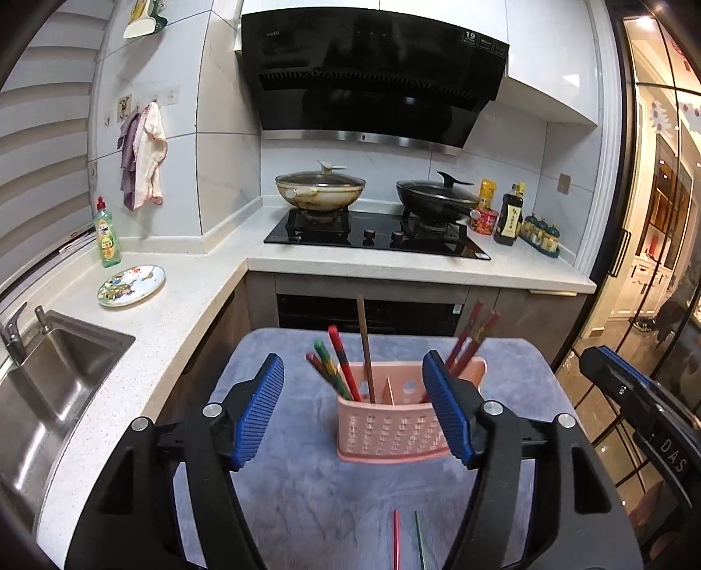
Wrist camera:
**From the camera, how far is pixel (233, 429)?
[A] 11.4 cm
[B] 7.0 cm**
[B] 7.0 cm

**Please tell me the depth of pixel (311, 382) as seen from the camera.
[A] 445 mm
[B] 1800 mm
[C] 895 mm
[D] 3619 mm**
[A] 445 mm

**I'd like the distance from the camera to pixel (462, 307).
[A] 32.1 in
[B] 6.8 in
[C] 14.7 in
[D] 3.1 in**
[A] 32.1 in

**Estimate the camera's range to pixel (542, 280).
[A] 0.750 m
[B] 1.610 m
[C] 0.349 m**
[A] 0.750 m

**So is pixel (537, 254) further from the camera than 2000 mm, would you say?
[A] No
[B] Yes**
[A] No

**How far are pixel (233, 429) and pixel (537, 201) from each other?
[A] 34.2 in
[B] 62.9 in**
[B] 62.9 in

